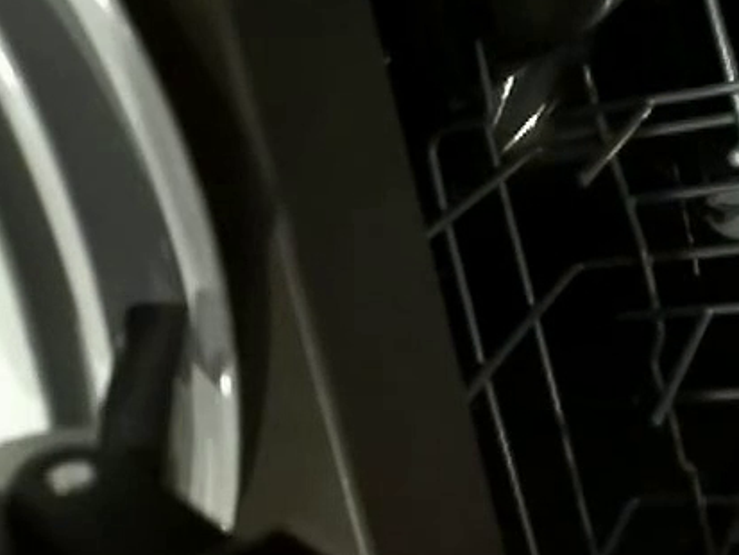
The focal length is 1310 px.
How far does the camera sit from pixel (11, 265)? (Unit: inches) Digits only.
6.0
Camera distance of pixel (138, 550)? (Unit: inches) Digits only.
4.1
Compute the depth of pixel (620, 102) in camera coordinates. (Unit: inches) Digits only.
18.6
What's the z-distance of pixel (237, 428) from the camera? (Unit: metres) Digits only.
0.180
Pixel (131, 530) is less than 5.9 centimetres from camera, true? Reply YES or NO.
NO.
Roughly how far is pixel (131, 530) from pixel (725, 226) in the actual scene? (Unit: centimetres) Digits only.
42.5
